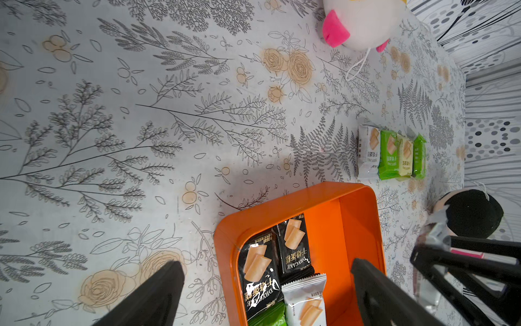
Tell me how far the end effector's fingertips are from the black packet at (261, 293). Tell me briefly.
Looks like 3.9 inches.
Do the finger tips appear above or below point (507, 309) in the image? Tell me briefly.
In the image, the finger tips are above point (507, 309).
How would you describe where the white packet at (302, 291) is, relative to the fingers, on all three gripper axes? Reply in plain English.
1.6 inches right, 4.5 inches down and 2.2 inches forward, relative to the hand.
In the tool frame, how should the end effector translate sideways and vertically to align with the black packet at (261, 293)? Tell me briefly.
Go 0.1 inches left and 3.6 inches down.
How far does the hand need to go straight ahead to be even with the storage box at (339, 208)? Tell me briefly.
Approx. 6.0 inches.
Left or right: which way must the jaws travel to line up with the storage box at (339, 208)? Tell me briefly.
right
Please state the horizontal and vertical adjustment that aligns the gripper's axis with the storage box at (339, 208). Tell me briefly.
Move the gripper 4.4 inches right and 3.5 inches down.
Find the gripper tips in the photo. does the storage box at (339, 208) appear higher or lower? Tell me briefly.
The storage box at (339, 208) is higher in the photo.
